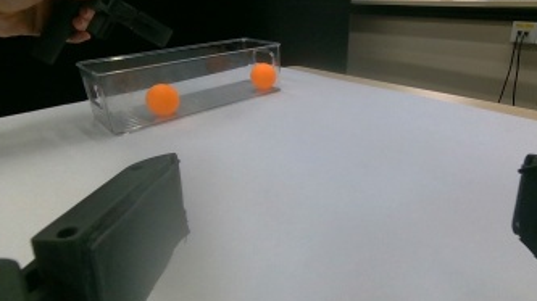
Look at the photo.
**Question:** If the left arm grips the box @ x=191, y=78 across its width and the right arm grips the orange ball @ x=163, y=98 the same way, which arm's gripper is open narrower, left arm or right arm?
**Answer:** right arm

**Question:** When sorting by increasing size, is it an error if the orange ball comes later than the box @ x=191, y=78?
**Answer:** yes

**Question:** If a crop mistakenly cut the orange ball out of the photo, which half was removed, right or left?
**Answer:** left

